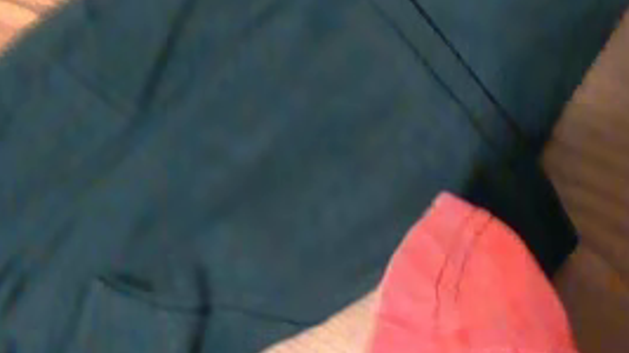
Depth to the point at (x=130, y=5), please. In centimeters, please.
~36.9 cm.

Please report the distance between the lens and the point at (x=326, y=292). In centimeters, please.
~32.7 cm.

Tell me how far into the scene the point at (x=15, y=300) sits, measured from the camera. In centimeters, please.
~35.7 cm.

Distance of the point at (x=107, y=337) from the lens (centimeters)?
~34.0 cm.

The point at (x=415, y=41) is how far from the camera (centimeters)?
~33.1 cm.

